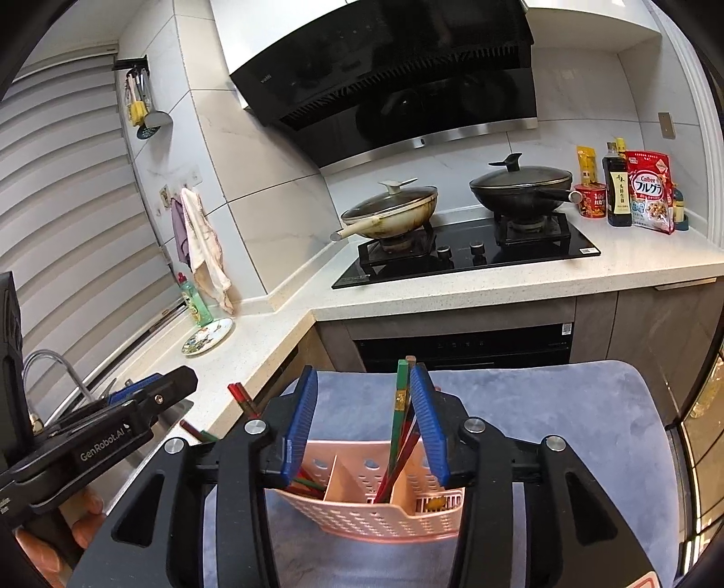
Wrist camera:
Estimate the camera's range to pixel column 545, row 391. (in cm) 35 cm
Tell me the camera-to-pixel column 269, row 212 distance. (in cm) 83 cm
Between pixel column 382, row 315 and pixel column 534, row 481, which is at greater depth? pixel column 382, row 315
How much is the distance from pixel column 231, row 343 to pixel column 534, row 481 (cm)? 79 cm
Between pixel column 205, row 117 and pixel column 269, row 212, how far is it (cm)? 39 cm
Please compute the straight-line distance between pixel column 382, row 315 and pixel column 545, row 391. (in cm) 42 cm
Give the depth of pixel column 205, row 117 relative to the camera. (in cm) 58 cm
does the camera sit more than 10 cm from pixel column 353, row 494 yes
